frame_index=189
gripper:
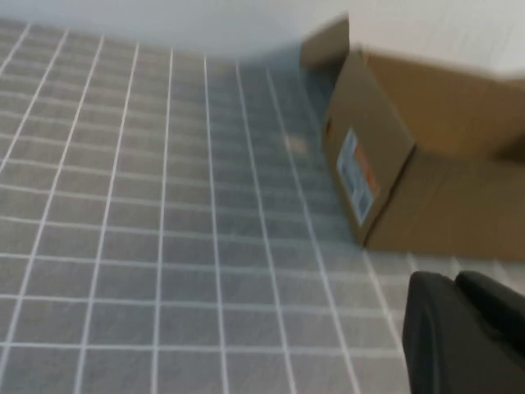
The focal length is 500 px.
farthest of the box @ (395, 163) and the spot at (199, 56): The spot at (199, 56).
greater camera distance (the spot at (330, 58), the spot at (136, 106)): The spot at (330, 58).
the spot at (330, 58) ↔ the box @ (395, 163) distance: 0.349 meters.
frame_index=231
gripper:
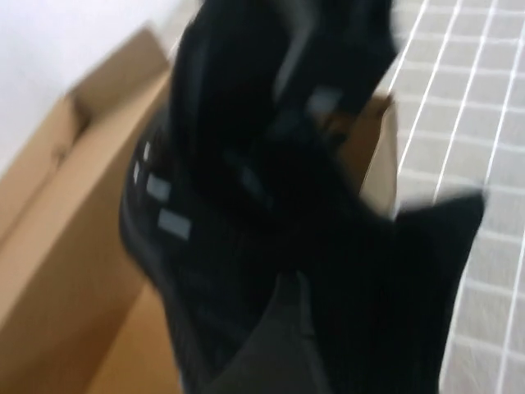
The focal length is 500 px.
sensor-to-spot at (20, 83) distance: 0.551 meters.
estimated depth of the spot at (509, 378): 0.366 meters.
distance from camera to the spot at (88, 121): 0.573 meters.
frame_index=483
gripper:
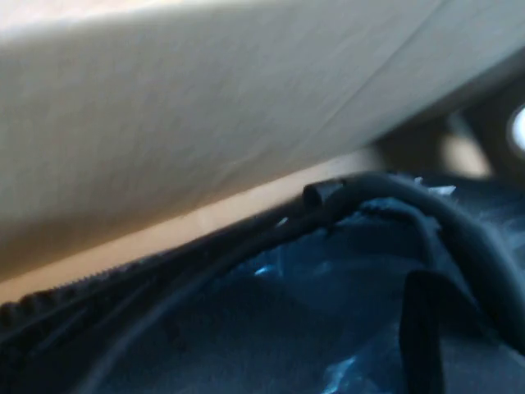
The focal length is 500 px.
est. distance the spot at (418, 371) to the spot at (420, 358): 0.004 meters.
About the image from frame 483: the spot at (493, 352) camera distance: 0.076 meters.
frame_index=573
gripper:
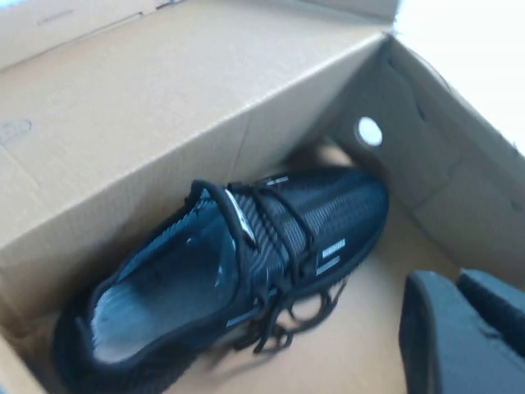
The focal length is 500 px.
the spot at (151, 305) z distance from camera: 0.291 meters.
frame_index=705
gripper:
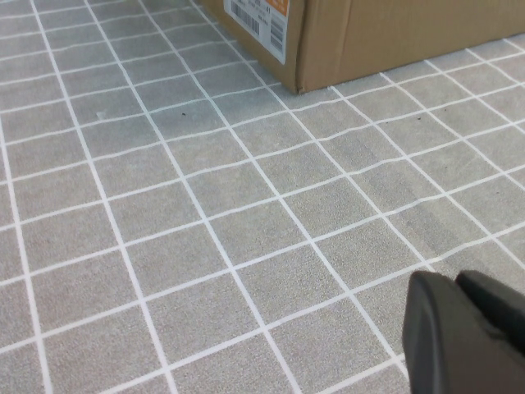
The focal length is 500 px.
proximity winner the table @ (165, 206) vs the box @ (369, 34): The table.
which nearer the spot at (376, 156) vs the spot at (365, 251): The spot at (365, 251).
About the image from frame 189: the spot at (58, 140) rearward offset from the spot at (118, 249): 0.090 meters.
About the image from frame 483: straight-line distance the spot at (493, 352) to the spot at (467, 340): 0.004 meters.
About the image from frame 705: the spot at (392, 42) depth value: 0.394 meters.
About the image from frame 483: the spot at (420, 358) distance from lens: 0.099 meters.
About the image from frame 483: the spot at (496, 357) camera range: 0.075 meters.
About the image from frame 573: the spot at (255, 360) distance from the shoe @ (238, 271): 0.092 meters.
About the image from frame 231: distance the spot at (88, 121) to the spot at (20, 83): 0.080 meters.
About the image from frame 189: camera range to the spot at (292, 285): 0.428 meters.
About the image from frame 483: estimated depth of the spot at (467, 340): 0.080 meters.
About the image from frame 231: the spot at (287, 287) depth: 0.101 meters.
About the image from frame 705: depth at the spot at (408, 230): 0.287 meters.
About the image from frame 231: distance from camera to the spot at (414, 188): 0.476 meters.
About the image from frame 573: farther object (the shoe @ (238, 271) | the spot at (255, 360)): The spot at (255, 360).
